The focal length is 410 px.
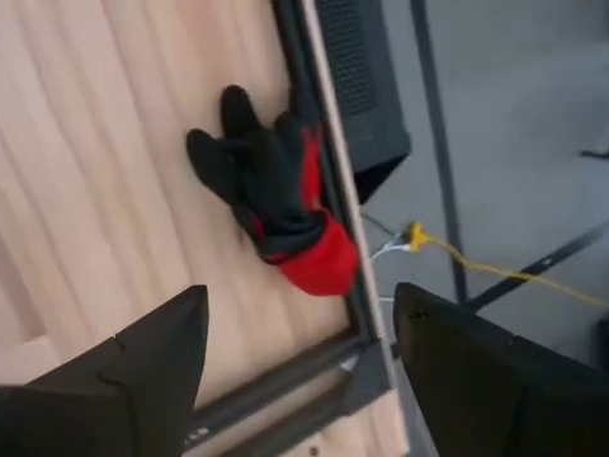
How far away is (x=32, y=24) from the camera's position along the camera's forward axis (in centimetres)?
25.4

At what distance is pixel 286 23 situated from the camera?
33.7 cm

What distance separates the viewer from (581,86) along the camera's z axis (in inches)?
79.08

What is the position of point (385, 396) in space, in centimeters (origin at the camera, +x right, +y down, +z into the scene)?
(8.4, 17.8, 44.1)

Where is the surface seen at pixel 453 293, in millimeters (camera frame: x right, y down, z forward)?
(617, 274, 1779)

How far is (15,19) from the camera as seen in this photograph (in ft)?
0.818

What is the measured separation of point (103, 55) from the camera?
0.912ft

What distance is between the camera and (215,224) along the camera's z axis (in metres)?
0.336

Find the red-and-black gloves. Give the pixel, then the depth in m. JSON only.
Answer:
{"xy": [281, 191], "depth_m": 0.298}

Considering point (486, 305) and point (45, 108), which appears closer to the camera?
point (45, 108)

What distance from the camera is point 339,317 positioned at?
412 mm

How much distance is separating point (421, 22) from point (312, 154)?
1418mm

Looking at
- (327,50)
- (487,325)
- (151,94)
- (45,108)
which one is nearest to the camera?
(487,325)

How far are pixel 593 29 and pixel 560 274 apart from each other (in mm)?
1137

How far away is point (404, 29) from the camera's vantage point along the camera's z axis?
1461 millimetres

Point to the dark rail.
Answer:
[327,165]

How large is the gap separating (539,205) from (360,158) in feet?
5.547

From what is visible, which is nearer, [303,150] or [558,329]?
[303,150]

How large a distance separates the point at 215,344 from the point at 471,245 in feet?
5.345
